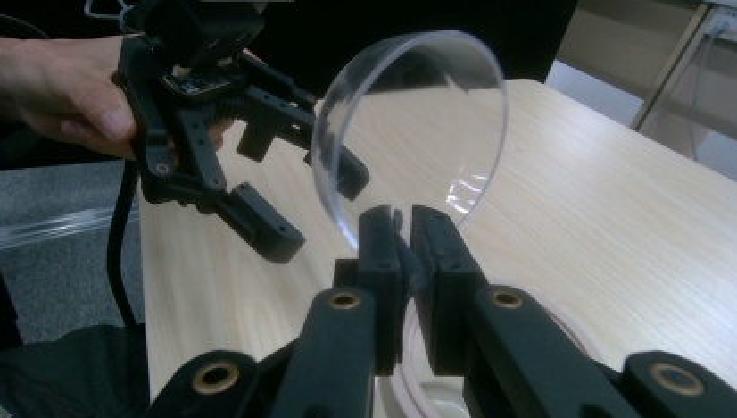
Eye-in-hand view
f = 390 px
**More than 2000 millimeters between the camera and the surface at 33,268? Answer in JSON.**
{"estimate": false}

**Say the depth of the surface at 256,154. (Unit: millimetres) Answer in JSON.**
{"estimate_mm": 250}

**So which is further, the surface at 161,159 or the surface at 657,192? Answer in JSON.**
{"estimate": "surface at 657,192"}

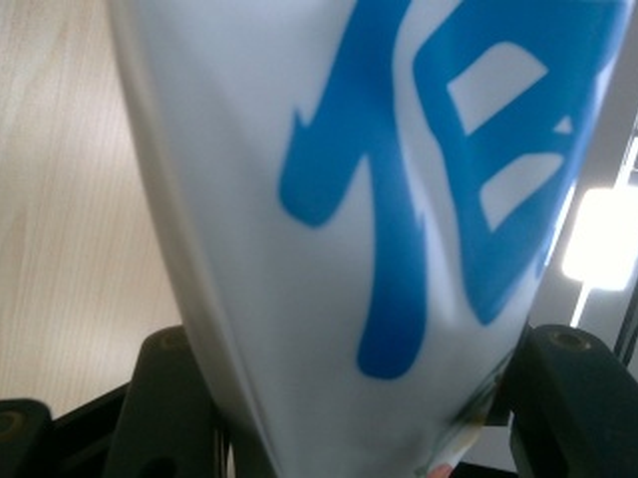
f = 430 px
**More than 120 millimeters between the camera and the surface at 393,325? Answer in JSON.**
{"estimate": false}

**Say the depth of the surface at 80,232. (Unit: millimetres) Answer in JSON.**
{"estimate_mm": 242}

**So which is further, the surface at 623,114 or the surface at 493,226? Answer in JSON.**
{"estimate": "surface at 623,114"}

